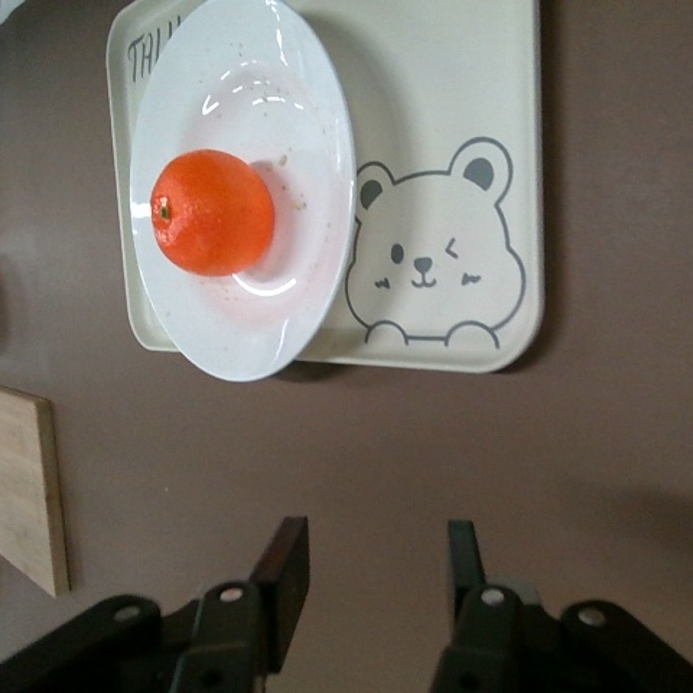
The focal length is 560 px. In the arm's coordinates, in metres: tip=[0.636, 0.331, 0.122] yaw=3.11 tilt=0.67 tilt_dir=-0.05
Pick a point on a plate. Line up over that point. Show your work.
Plate: pixel (290, 87)
Spot straight below the gripper: (556, 450)
Gap right in the image: about -0.159 m
Gap up in the image: about 0.196 m
Image right, in the arm's axes = (cos(yaw), sin(yaw)) = (cos(3.11), sin(3.11)) = (-1.000, 0.032)
Image up, in the arm's axes = (-sin(yaw), cos(yaw)) = (-0.032, -1.000)
Move = gap right * image right + gap up * image up = -0.159 * (-1.000, 0.032) + 0.196 * (-0.032, -1.000) = (0.153, -0.201) m
Goal = tip + move = (0.636, 0.331) + (0.153, -0.201) = (0.789, 0.130) m
Distance to move = sqrt(0.153^2 + (-0.201)^2) = 0.253 m
Lined up before the move (within 0.02 m)? 0.253 >= 0.02, so no
